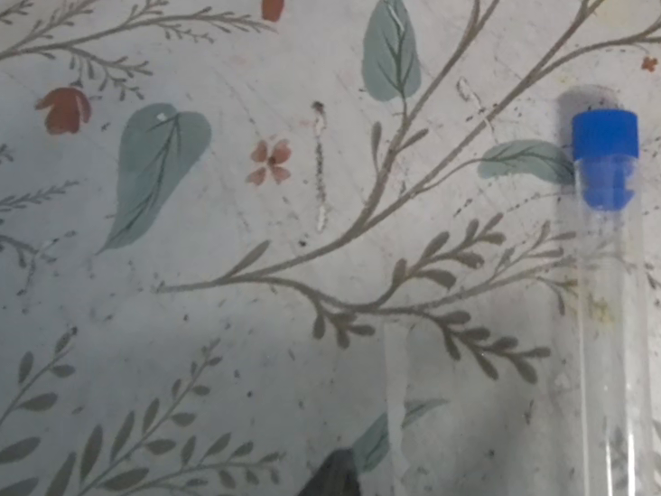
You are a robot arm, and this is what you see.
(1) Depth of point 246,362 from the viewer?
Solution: Roughly 6.0 inches
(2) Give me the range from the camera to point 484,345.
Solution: Roughly 5.5 inches
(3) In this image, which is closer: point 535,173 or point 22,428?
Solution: Point 535,173
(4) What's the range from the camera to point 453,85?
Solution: Roughly 5.7 inches
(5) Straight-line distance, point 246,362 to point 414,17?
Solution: Roughly 3.3 inches
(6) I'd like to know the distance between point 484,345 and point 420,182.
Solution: Roughly 1.5 inches
